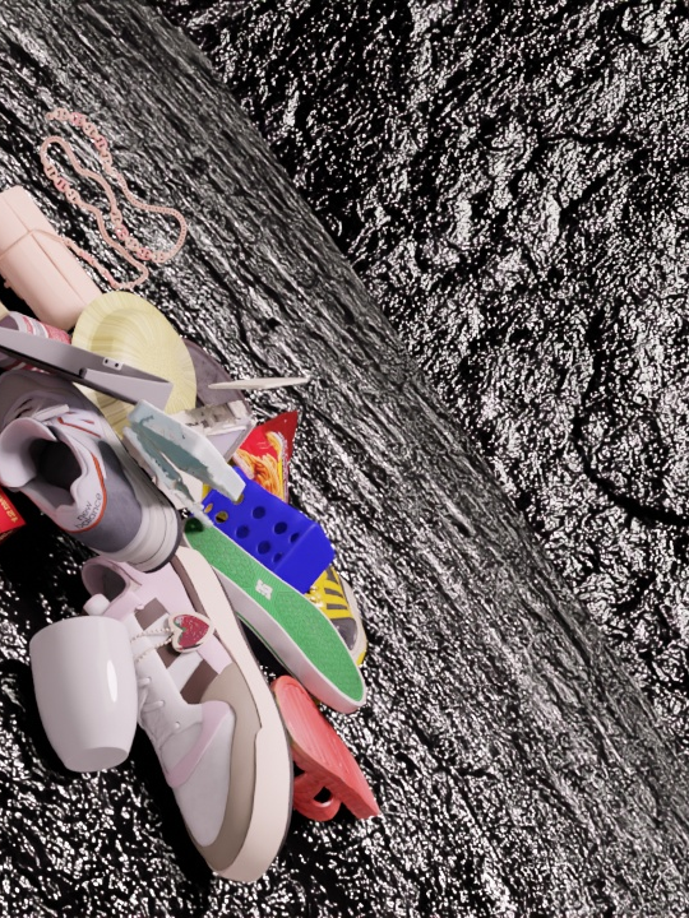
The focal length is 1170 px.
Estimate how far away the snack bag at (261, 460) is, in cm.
134.4
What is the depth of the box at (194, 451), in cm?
111.0
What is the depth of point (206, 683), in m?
0.83
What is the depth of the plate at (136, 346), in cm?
118.3
